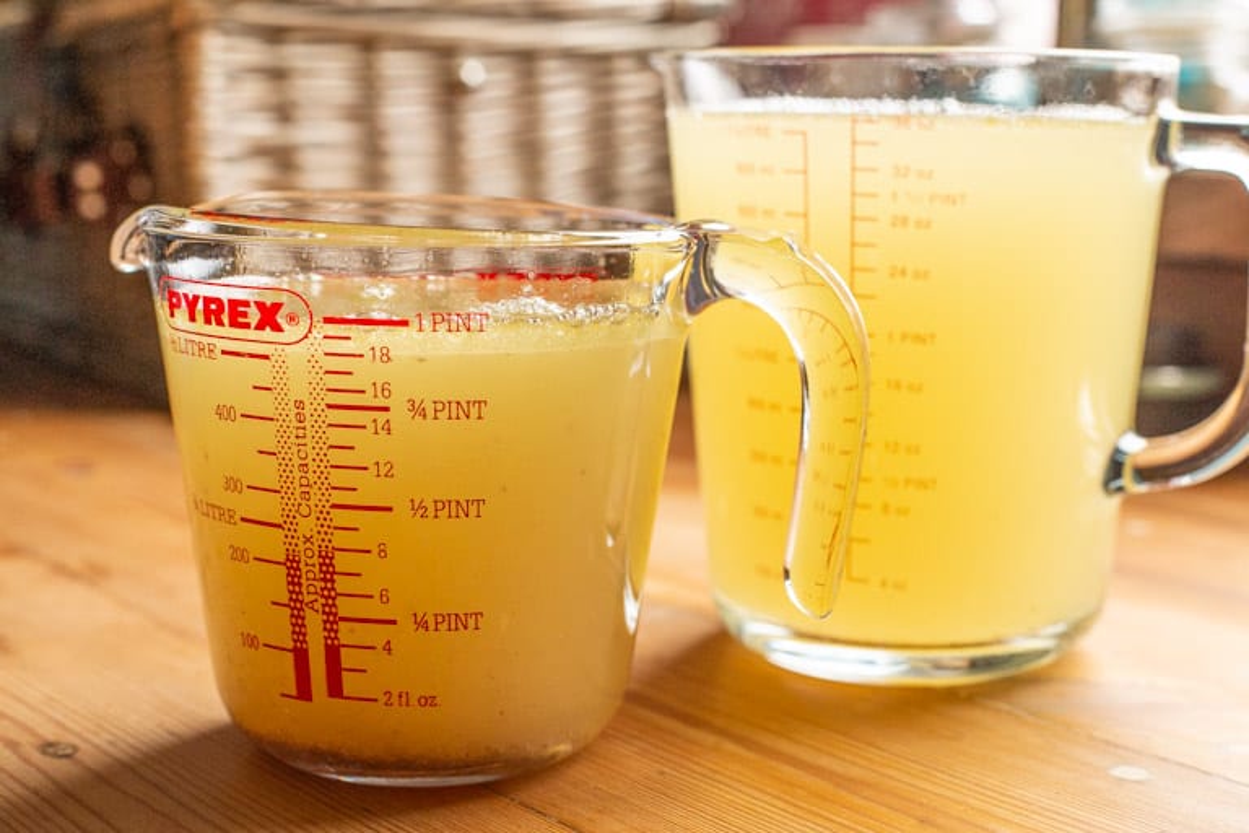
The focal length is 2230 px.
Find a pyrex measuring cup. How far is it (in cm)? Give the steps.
Pixel: (451, 454)
Endpoints: (204, 558), (848, 298)
Apparent size = √((848 - 204)² + (558 - 298)²) = 695 px
Actual size ≈ 13.1 cm
Distance = focal length × actual size / apparent size = 2230 × 13.1 / 695 = 42.0 cm
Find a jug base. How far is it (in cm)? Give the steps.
Pixel: (898, 656)
Endpoints: (726, 627), (1057, 656)
Apparent size = √((1057 - 726)² + (656 - 627)²) = 332 px
Actual size ≈ 7.3 cm
Distance = focal length × actual size / apparent size = 2230 × 7.3 / 332 = 49.0 cm
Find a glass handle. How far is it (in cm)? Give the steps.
Pixel: (820, 386)
Endpoints: (765, 236), (830, 610)
Apparent size = √((830 - 765)² + (610 - 236)²) = 380 px
Actual size ≈ 7.5 cm
Distance = focal length × actual size / apparent size = 2230 × 7.5 / 380 = 44.0 cm
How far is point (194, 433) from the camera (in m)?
0.432
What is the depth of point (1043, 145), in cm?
45.6
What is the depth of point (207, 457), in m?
0.429
